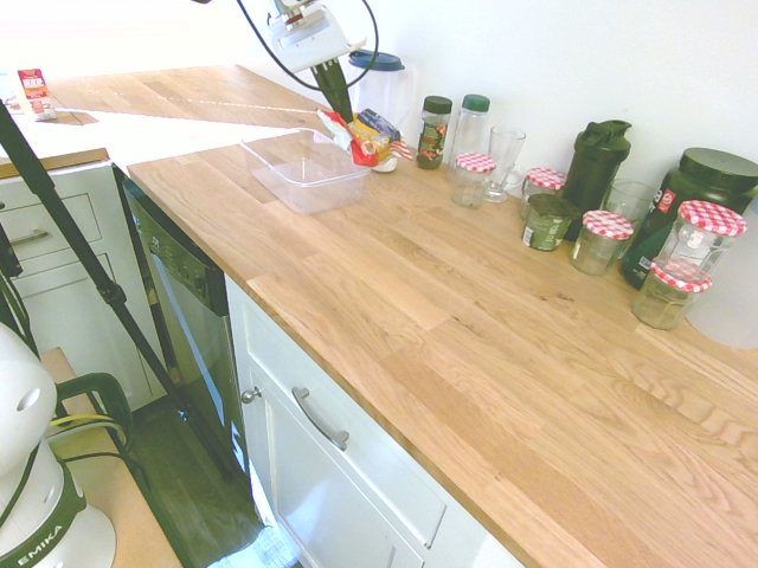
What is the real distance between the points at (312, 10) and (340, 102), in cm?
14.1
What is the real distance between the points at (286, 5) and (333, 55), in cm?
8.9
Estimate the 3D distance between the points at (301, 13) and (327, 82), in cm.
10.4
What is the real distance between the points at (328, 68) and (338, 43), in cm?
6.1
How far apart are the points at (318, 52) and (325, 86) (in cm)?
5.8
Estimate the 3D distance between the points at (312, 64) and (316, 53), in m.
0.027
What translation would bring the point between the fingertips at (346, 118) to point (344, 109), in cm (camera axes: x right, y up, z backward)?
-0.3, 0.9, 1.8
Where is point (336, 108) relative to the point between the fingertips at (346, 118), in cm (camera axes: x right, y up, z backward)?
-1.4, 1.1, 1.8
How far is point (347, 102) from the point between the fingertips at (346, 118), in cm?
2.7
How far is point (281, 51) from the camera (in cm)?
75.2
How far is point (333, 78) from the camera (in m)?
0.720
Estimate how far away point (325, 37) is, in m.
0.661
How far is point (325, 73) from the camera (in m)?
0.721
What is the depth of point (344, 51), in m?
0.653
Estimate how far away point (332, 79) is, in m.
0.719
